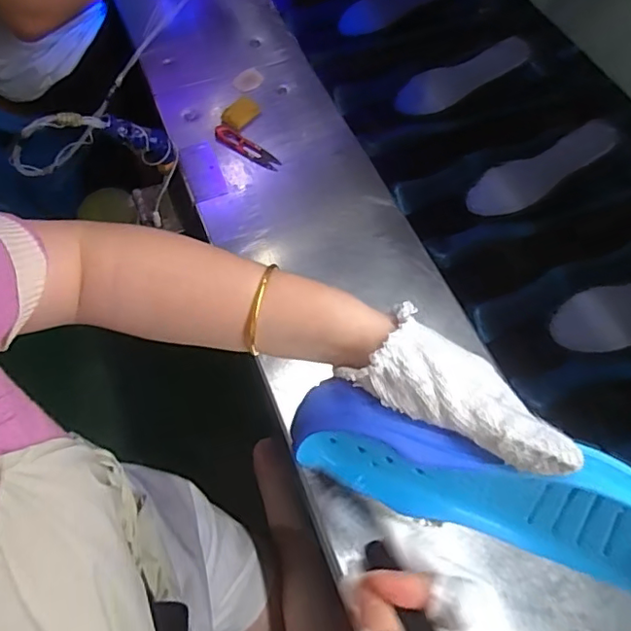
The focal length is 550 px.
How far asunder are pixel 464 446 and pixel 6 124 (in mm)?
1011

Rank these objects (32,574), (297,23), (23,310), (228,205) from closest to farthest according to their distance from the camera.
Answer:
(32,574) < (23,310) < (228,205) < (297,23)

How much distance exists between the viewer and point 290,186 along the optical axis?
2.240ft

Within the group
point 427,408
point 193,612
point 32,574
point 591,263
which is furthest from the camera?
point 591,263

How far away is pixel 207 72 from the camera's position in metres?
0.748

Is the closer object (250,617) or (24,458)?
(24,458)

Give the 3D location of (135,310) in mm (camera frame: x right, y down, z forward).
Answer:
(-121, -7, 362)

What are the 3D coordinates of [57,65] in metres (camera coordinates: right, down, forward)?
(-0.447, -0.432, 0.832)

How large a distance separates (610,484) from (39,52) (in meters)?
0.938

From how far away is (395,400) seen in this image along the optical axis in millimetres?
343

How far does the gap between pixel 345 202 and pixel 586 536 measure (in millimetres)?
432

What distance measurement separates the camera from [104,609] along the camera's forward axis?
28.8 centimetres

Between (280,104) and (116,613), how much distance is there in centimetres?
62.9

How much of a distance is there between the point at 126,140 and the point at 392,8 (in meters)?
0.564

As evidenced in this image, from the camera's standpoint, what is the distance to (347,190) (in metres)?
0.689

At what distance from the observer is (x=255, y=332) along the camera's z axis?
361mm

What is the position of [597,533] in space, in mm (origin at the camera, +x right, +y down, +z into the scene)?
(152, 111, 356)

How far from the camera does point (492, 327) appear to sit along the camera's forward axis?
0.701 meters

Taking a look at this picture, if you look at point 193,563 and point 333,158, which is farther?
point 333,158

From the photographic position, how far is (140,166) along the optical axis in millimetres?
1097

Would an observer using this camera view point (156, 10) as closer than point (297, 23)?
Yes

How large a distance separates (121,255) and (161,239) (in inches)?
1.12

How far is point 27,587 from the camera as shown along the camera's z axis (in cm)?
25.0
